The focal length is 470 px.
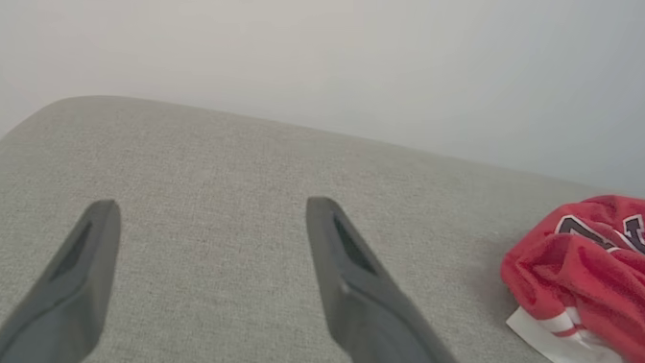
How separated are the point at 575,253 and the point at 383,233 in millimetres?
126

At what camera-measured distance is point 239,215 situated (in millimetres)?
364

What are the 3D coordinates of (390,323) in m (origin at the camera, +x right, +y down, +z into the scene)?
(0.009, 0.021, 0.075)

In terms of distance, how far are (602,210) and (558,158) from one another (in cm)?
49.3

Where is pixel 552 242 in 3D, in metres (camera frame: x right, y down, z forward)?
(0.134, 0.035, 0.316)

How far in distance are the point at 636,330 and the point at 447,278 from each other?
10.5 centimetres

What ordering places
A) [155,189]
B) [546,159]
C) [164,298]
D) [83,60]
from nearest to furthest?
[164,298] < [155,189] < [83,60] < [546,159]

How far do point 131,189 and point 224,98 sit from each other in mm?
353

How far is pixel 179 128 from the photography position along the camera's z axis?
470 millimetres

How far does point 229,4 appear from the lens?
61.4 centimetres

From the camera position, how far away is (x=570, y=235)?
0.306 meters

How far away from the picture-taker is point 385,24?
0.651 meters

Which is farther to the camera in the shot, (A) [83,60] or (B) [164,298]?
(A) [83,60]

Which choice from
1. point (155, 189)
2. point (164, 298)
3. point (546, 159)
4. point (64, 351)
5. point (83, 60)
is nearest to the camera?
point (64, 351)

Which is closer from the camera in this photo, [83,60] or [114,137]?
[114,137]

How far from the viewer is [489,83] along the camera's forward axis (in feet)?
2.342

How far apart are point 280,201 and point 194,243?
0.292 feet

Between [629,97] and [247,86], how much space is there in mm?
540

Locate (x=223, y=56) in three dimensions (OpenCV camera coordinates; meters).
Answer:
(-0.140, -0.180, 0.654)

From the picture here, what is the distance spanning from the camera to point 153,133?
44.9 cm

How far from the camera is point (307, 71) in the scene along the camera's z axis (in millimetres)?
678

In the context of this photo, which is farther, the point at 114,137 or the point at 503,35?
the point at 503,35

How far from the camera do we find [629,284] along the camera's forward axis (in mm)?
294
